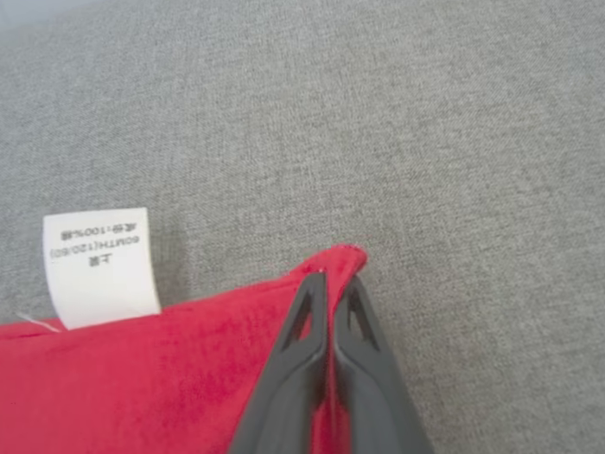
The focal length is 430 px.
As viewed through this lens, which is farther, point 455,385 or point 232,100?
point 232,100

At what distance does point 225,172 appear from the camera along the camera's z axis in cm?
14.6

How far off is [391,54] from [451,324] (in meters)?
0.106

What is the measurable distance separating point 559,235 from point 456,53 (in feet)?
0.267

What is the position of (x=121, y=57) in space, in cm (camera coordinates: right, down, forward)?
(-8.1, -7.6, 20.0)

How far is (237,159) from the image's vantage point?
148 millimetres

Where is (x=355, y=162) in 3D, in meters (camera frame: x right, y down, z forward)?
(0.017, -0.021, 0.137)

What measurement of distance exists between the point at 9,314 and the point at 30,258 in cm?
1.9

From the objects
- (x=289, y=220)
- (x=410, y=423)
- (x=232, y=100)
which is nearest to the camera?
(x=410, y=423)

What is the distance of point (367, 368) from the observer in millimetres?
70

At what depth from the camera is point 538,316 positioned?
101 millimetres

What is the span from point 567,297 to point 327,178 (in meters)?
0.076

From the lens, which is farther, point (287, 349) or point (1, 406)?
point (1, 406)

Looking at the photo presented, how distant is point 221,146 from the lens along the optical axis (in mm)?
153

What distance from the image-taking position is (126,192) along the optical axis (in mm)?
152

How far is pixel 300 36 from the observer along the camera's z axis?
0.179 m

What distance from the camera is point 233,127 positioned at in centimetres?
15.7

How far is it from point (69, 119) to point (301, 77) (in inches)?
3.81

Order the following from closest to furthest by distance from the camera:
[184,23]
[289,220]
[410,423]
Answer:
[410,423]
[289,220]
[184,23]

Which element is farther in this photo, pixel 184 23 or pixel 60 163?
pixel 184 23

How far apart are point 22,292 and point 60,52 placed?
13.4 centimetres

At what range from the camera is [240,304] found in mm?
111

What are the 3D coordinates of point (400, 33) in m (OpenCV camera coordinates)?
(0.039, -0.077, 0.167)
